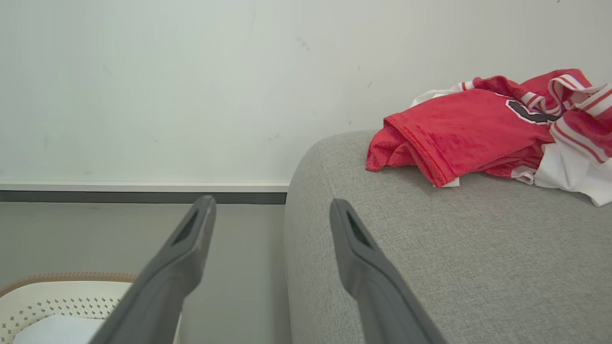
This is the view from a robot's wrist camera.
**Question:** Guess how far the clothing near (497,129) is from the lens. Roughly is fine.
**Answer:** About 32 centimeters from the camera.

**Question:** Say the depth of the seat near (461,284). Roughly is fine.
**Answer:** 23 centimeters.

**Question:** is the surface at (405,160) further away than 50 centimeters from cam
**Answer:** no

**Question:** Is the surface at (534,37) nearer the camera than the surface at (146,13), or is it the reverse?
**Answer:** I'd say the surface at (146,13).

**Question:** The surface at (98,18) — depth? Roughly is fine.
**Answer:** It's 56 centimeters away.

